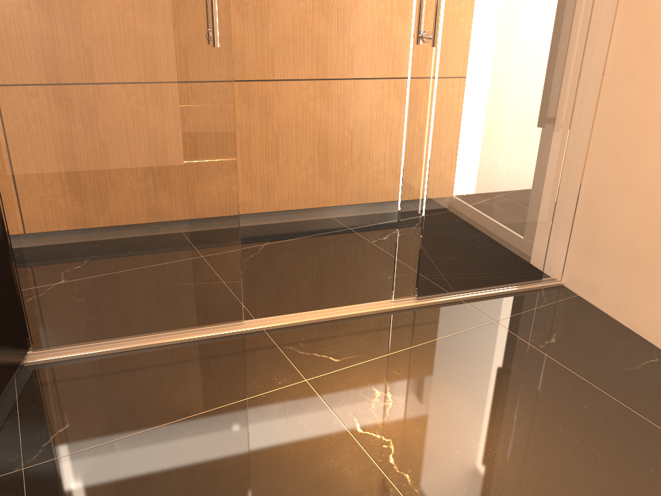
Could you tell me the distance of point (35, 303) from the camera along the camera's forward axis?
226 cm

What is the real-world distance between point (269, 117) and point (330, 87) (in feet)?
1.39

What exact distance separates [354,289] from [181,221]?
104 cm

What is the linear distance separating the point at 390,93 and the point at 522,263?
4.70 ft

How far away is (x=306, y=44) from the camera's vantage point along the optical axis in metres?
3.40

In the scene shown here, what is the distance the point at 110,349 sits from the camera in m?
2.39

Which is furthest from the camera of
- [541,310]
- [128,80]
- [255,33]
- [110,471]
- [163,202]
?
[255,33]

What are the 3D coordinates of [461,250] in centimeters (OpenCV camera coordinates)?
(64, 1, 279)

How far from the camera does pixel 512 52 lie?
2.47m

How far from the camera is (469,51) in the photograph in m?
2.40

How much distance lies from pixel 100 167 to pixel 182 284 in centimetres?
59

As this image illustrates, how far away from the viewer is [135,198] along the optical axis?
2.23 metres

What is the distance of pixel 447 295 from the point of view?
9.42 ft

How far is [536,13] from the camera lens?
7.98 ft

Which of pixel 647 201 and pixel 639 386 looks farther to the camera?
pixel 647 201

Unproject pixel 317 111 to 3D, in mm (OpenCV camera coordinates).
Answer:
(-79, -854, 3579)

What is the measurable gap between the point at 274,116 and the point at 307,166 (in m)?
0.39

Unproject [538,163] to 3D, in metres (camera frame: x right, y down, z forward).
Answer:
(0.99, -0.41, 2.73)

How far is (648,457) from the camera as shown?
75.4 inches

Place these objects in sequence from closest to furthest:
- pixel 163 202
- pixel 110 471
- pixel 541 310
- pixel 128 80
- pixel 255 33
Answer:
pixel 110 471 → pixel 128 80 → pixel 163 202 → pixel 541 310 → pixel 255 33

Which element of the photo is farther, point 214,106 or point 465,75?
point 465,75

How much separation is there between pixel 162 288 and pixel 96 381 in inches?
17.4

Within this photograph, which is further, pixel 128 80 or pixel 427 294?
pixel 427 294
